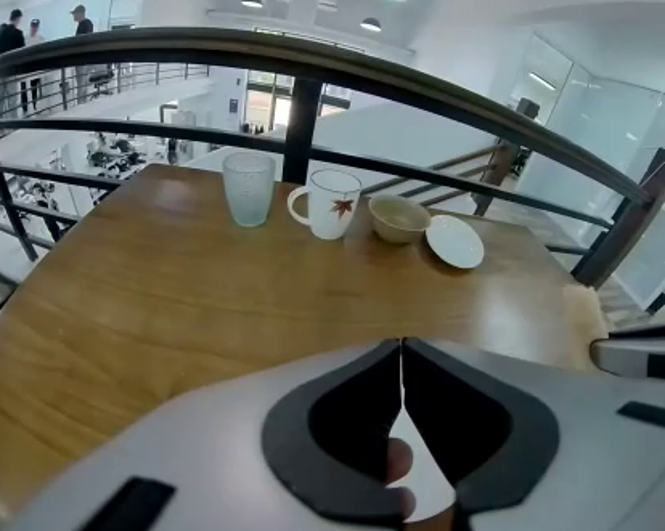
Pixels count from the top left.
(1) Along the viewing direction, how far away is pixel 514,74? [centimeters] Don't use digits.
Solution: One hundred seventy-two centimetres
(2) Camera-to-pixel 378,7 range? [centimeters] Don't use digits.
Solution: Two hundred seventy centimetres
(3) depth of pixel 400,154
[centimeters] Don't use digits.
Solution: One hundred seventy-one centimetres
(4) Say the depth of pixel 469,48. [centimeters] Don't use digits.
Solution: One hundred ninety-eight centimetres
